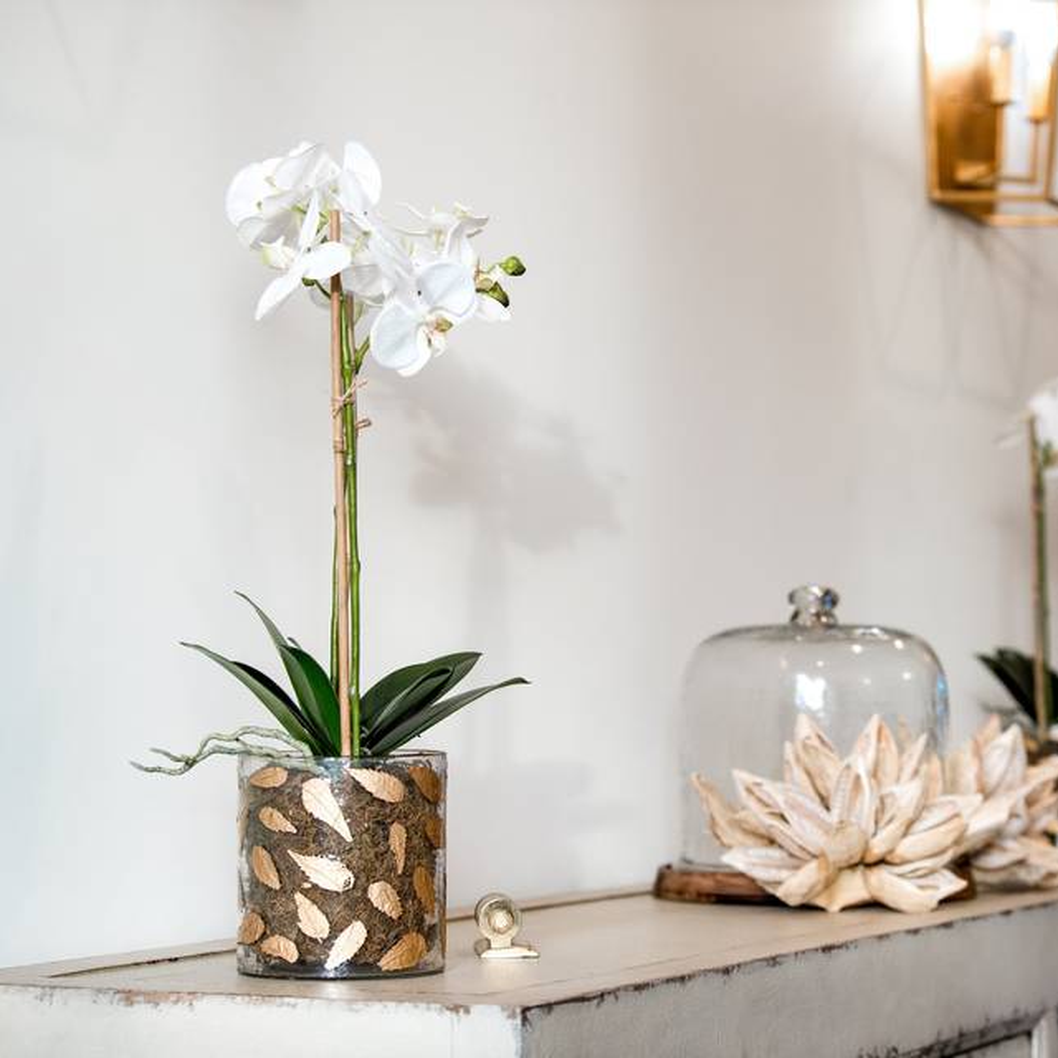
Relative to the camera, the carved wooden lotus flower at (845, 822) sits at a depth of 2.1 m.
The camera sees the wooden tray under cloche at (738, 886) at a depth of 2.2 m.
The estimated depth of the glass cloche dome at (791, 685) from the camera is 2.3 m.
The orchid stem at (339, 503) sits 1.8 m from the camera.
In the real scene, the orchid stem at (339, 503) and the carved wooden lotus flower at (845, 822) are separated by 0.5 m, point to point.
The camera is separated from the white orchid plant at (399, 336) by 1.8 m.
